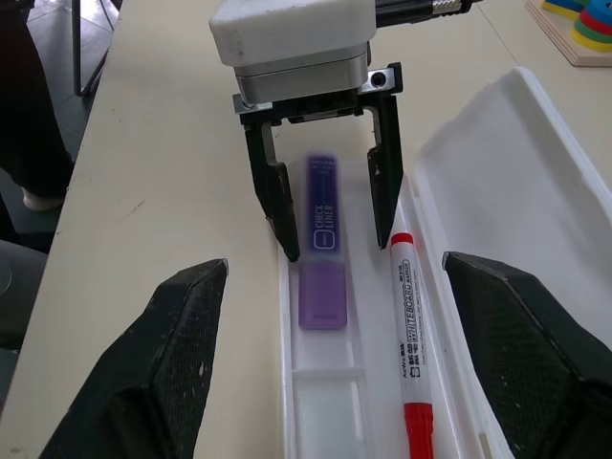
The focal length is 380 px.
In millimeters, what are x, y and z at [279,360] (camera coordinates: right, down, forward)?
(-10, 68, 195)

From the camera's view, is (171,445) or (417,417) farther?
(417,417)

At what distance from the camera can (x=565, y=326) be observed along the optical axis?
0.211 feet

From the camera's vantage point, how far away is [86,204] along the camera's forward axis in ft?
0.78

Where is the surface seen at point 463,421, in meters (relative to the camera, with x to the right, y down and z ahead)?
(0.080, 0.093, 0.181)

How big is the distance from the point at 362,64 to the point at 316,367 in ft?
0.47

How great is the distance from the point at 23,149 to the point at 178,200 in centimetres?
88.4

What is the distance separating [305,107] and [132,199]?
5.27 inches

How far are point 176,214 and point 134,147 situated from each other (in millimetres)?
70

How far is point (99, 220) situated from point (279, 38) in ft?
0.56

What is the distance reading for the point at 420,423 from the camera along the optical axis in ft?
0.57

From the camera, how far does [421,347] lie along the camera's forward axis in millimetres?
193

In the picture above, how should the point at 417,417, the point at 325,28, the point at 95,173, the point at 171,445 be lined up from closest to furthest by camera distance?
the point at 171,445 < the point at 325,28 < the point at 417,417 < the point at 95,173

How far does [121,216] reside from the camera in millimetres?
235

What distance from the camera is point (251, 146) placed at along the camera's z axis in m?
0.19

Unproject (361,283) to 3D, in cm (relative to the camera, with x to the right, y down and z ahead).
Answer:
(3.6, 3.1, 21.9)

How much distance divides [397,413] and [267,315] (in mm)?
82

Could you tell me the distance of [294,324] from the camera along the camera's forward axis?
0.668 feet

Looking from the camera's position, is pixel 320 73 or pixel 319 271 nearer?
pixel 320 73

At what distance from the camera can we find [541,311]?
67mm

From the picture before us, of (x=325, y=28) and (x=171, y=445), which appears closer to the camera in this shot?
(x=171, y=445)

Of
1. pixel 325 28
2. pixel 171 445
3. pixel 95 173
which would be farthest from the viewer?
pixel 95 173

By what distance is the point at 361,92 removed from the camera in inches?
6.82
